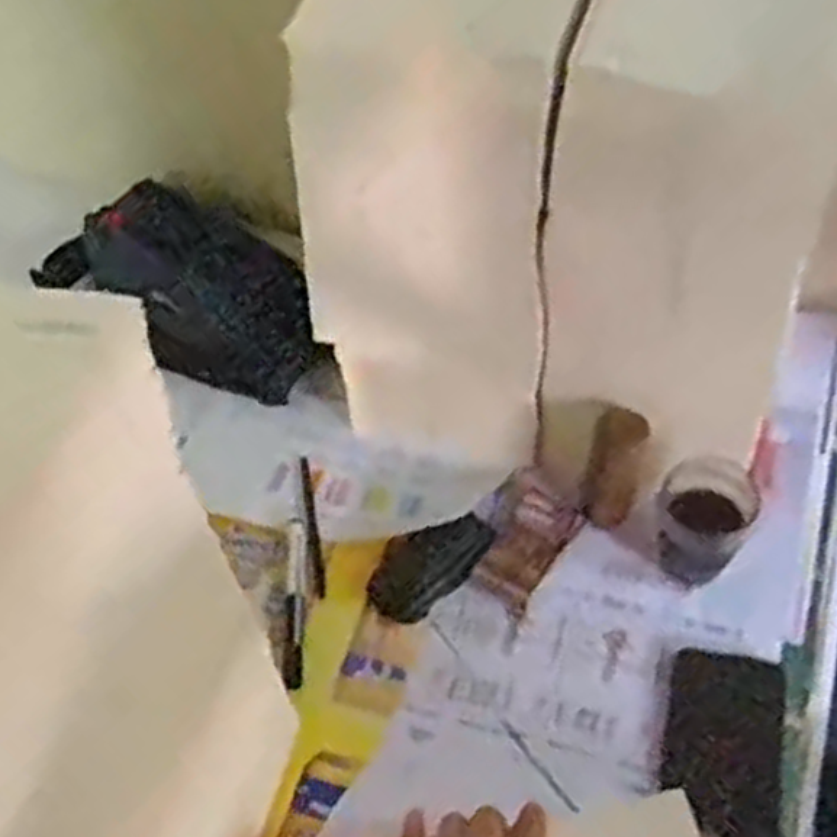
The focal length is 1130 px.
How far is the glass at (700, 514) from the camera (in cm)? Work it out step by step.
Opposite edges: (700, 456), (700, 586)
True size across the line of sight ≈ 9.7 cm
Size in pixels = 586 − 456 = 130 px
Distance = focal length × true size / size in pixels = 1130 × 9.7 / 130 = 84.3 cm
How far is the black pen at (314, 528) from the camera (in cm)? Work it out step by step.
Opposite edges: (305, 458), (319, 600)
True size across the line of sight ≈ 11.6 cm
Size in pixels = √((319 − 305)² + (600 − 458)²) = 143 px
Distance = focal length × true size / size in pixels = 1130 × 11.6 / 143 = 91.7 cm
